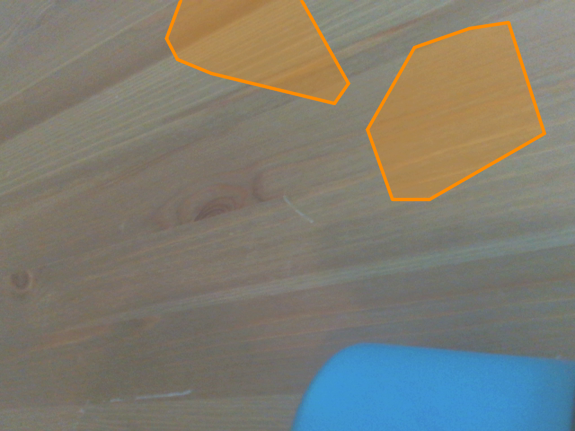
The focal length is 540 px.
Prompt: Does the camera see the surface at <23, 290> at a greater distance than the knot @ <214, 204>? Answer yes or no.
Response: yes

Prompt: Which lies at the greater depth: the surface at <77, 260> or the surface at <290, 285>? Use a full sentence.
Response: In terms of distance to the camera, between the surface at <77, 260> and the surface at <290, 285> the larger belongs to the surface at <77, 260>.

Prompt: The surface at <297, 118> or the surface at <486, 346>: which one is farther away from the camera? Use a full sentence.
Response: Comparing the surface at <297, 118> with the surface at <486, 346>, the object at greater depth is the surface at <297, 118>.

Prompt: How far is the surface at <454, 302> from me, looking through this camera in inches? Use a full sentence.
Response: Relative to the camera, the surface at <454, 302> sits at a depth of 8.3 inches.

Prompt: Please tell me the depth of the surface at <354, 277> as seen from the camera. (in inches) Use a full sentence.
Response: Along the camera's viewing axis, the surface at <354, 277> is 9.3 inches out.

